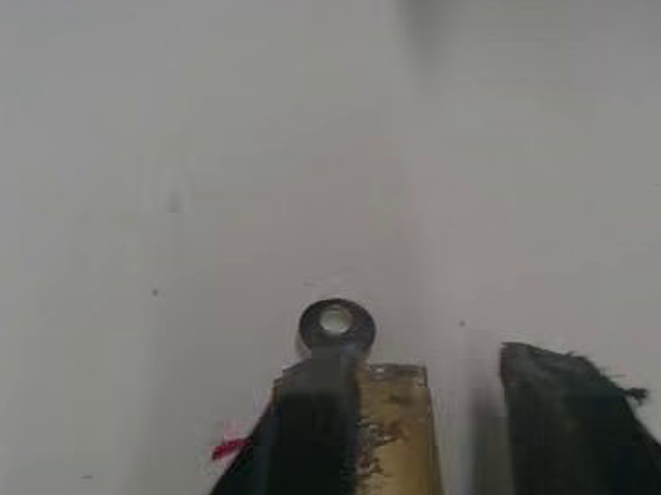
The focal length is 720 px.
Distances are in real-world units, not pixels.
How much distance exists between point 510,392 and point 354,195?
0.062 metres

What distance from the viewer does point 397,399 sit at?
4.09 inches

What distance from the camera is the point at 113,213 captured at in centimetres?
14.8

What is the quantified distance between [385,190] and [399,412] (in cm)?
5.6

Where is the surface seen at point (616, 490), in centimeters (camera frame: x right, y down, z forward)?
(2.7, 2.3, 6.5)

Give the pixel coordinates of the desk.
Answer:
(61, 137)

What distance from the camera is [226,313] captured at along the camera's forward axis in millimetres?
130

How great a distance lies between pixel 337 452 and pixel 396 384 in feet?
0.109

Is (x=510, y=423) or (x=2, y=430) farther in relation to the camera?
(x=2, y=430)

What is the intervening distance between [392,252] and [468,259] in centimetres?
1.4

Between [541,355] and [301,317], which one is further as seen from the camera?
[301,317]

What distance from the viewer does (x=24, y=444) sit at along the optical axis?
0.382ft

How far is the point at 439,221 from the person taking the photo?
139 mm

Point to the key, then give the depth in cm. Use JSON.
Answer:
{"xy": [332, 326], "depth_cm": 12.1}

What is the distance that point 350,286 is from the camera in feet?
0.430

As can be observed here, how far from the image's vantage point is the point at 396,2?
18.8 centimetres

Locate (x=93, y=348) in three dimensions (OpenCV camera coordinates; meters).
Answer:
(-0.041, 0.018, 0.127)

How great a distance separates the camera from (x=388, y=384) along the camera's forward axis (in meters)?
0.105

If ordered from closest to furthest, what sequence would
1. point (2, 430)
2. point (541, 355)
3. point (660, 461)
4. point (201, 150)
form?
point (660, 461), point (541, 355), point (2, 430), point (201, 150)

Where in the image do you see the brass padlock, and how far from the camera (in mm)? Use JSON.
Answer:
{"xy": [396, 441], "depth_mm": 100}
